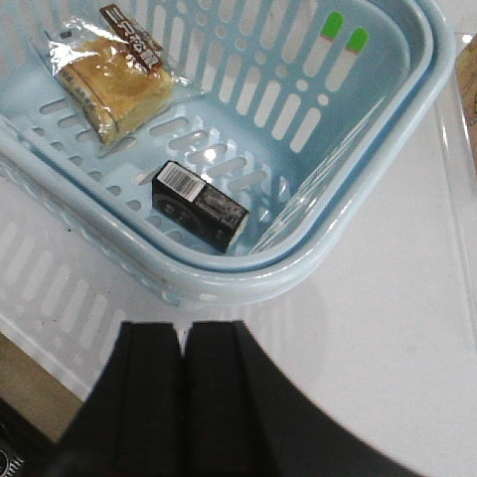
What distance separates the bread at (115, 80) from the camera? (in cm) 39.9
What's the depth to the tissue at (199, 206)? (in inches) 13.9
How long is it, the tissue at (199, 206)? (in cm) 7.5
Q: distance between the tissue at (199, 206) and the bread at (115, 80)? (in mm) 131
